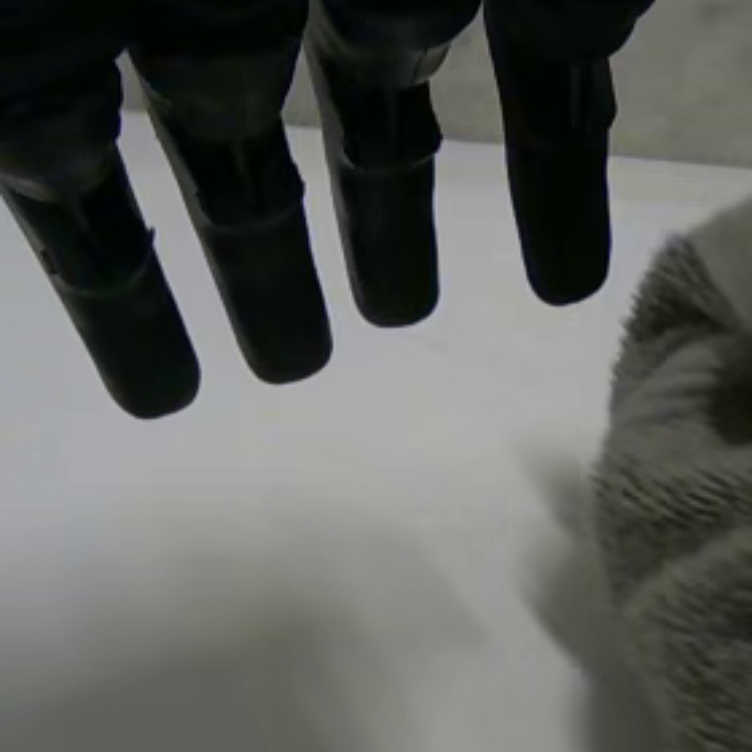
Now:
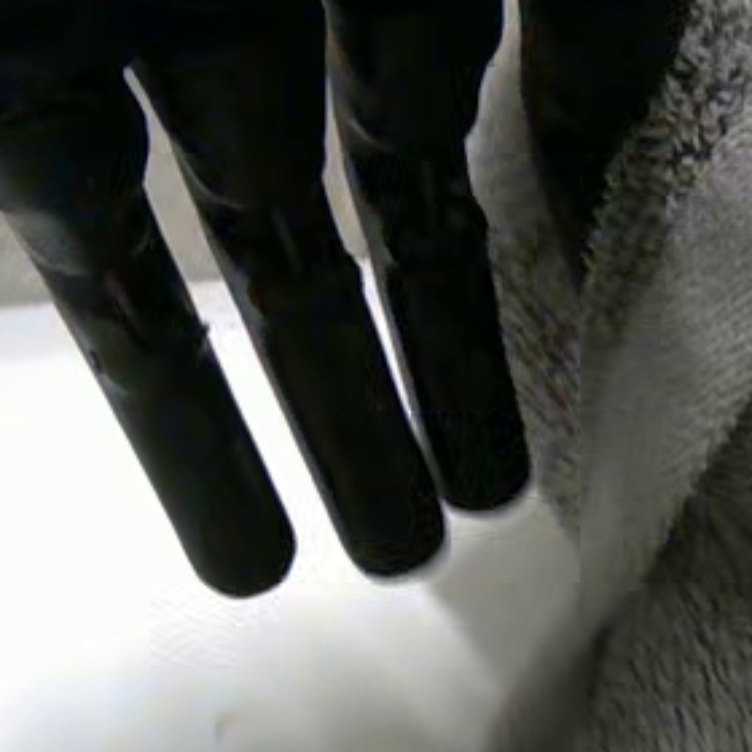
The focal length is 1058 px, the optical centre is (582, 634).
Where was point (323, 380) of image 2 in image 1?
moved
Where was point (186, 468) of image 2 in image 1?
moved
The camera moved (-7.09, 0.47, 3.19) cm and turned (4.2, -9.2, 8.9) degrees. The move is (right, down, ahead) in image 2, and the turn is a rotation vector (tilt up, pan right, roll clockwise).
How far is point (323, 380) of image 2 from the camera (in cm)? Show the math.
Same point in image 1: it moved, so can't triangulate
Depth by eye ≈ 12.8 cm
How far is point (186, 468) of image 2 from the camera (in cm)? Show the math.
Same point in image 1: it moved, so can't triangulate
Depth by eye ≈ 12.7 cm
